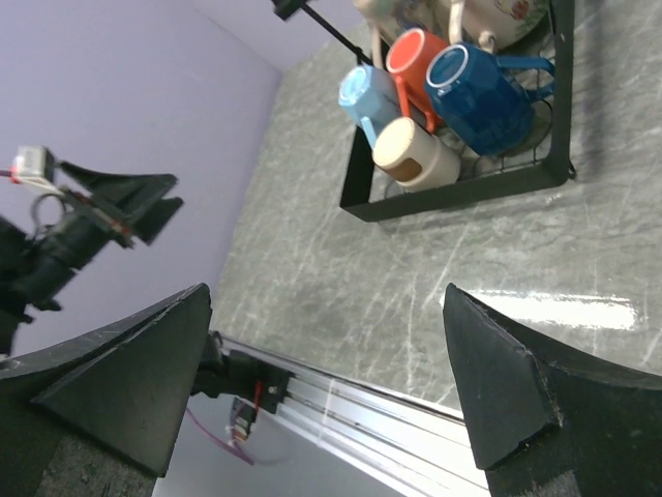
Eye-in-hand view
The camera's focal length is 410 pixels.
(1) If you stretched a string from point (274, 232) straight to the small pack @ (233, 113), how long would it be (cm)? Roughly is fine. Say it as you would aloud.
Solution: Not in view
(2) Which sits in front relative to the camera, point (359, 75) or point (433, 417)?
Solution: Point (433, 417)
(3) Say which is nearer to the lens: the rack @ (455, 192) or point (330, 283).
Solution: The rack @ (455, 192)
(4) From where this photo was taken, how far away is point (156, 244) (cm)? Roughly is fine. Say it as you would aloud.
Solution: Eighty-eight centimetres
